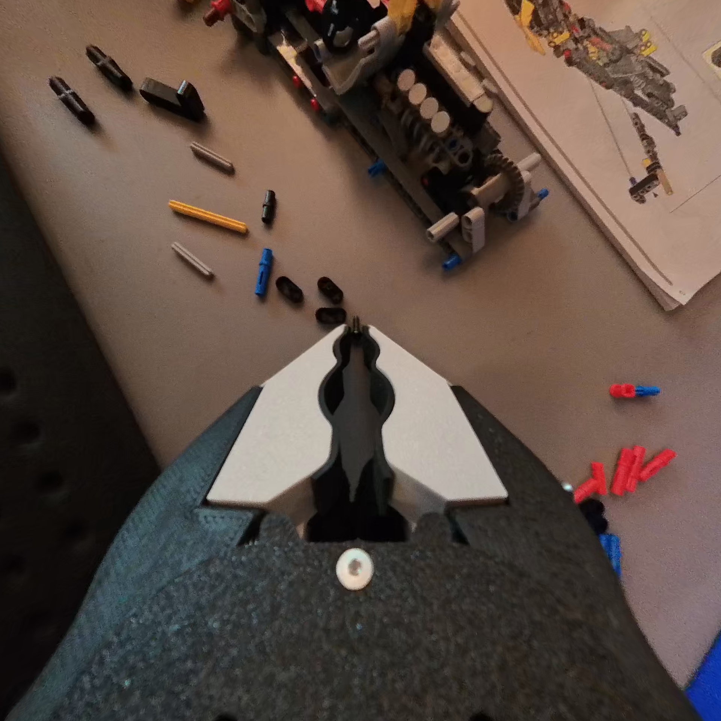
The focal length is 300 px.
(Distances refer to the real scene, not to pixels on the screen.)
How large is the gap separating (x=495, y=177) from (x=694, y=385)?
0.517ft

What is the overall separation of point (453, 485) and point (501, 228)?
6.13 inches

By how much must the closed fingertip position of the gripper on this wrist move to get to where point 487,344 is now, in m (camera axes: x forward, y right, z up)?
(0.008, 0.068, -0.007)

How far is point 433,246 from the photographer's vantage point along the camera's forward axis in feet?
0.540

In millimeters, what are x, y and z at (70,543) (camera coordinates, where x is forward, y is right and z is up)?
(116, -111, -70)

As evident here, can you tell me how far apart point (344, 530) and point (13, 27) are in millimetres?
312

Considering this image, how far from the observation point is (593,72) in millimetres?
183

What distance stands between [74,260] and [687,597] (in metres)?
0.348

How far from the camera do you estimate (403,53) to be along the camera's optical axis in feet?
0.447

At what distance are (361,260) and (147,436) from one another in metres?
0.135

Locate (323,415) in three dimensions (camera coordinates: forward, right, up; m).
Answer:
(0.086, -0.011, -0.016)

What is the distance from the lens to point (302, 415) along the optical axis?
0.279 ft

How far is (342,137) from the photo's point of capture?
0.550 ft

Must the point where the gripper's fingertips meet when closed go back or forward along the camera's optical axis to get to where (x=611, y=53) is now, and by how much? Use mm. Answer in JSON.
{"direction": "forward", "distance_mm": 33}

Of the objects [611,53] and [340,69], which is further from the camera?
[611,53]

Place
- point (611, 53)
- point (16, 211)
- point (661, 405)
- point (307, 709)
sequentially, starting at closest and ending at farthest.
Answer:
point (307, 709) < point (16, 211) < point (661, 405) < point (611, 53)

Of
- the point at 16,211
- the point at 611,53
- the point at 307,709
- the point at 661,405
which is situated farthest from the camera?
the point at 611,53

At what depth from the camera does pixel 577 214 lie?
17.4cm

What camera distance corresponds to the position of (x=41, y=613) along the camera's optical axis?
112 millimetres

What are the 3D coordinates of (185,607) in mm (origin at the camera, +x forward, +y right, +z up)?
(45, -26, -37)

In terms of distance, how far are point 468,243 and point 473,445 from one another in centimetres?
12.0

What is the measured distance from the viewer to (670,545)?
15.4 centimetres

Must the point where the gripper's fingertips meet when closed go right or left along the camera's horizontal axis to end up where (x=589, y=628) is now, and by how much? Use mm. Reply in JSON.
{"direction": "right", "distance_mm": 34}

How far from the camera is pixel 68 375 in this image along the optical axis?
0.416 feet

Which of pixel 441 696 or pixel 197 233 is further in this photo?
pixel 197 233

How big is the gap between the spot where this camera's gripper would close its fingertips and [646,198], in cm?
18.7

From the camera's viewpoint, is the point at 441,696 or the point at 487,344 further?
the point at 487,344
